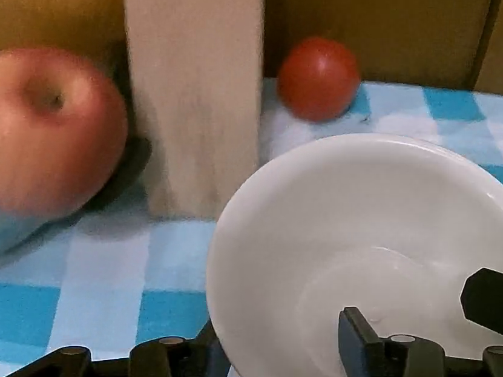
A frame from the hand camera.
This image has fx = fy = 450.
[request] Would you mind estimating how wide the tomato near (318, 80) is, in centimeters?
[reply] 6.1 cm
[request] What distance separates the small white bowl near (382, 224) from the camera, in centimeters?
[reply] 16.8 cm
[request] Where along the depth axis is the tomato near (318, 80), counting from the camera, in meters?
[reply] 0.328 m
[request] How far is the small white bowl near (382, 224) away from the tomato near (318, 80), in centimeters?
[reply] 19.1 cm
